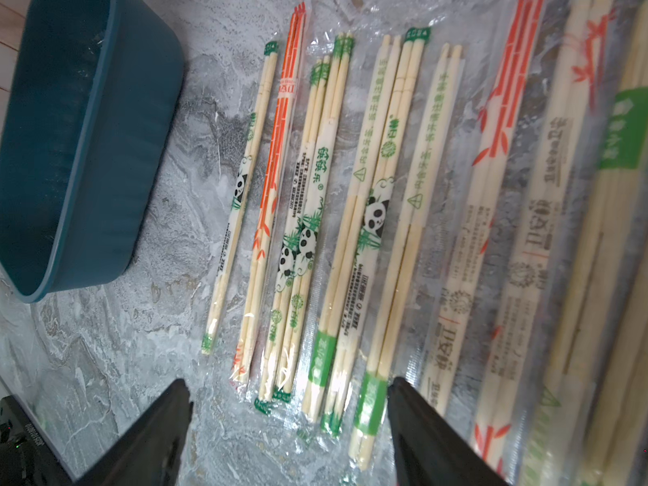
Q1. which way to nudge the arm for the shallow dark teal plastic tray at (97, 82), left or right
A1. left

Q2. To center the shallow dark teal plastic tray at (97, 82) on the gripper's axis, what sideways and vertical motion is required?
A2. 12.4 cm left and 9.4 cm up

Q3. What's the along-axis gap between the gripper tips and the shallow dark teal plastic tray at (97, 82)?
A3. 13.1 cm

